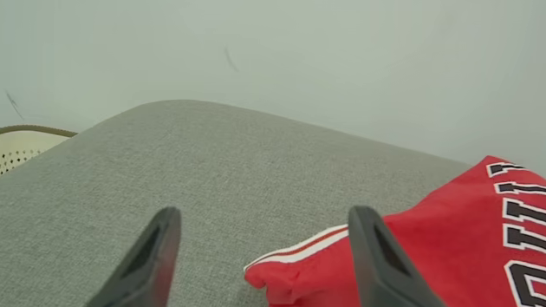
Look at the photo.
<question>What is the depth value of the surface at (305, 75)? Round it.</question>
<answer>roughly 63 cm</answer>
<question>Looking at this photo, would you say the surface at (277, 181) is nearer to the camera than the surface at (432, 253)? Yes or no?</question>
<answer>no</answer>
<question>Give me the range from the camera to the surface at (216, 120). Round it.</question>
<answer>roughly 46 cm</answer>
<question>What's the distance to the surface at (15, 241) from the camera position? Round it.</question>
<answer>roughly 26 cm</answer>
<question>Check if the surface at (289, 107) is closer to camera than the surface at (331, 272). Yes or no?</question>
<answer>no</answer>
